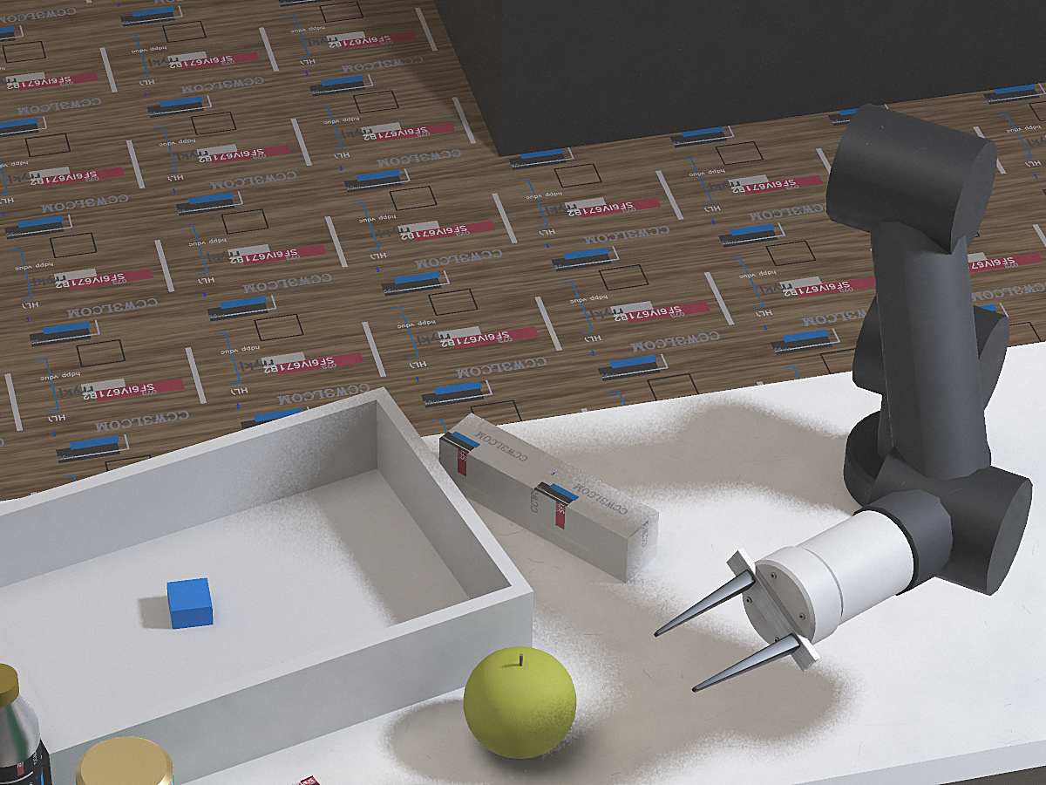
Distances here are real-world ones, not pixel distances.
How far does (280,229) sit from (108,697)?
201.1 cm

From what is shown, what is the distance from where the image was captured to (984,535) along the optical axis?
2.39 metres

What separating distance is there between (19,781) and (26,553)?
28.2cm

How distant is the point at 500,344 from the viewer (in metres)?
4.32

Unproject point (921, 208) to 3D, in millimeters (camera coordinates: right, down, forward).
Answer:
(279, -129, 2392)

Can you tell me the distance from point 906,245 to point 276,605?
0.57 m

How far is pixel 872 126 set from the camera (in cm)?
241.2

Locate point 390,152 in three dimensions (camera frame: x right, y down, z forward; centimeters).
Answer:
(-18.0, -32.5, 462.6)

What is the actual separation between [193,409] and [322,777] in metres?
1.77

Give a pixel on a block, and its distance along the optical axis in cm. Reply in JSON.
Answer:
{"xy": [190, 603], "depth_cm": 257.8}

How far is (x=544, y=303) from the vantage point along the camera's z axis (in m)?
4.38

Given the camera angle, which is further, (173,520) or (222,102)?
(222,102)

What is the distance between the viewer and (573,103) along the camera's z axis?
4591 millimetres

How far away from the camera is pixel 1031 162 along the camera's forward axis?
463.6 cm

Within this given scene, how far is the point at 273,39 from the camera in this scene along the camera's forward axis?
4826 mm

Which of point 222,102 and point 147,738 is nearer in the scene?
point 147,738

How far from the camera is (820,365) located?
429.7cm

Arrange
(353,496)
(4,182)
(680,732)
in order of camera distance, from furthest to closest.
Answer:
(4,182)
(353,496)
(680,732)
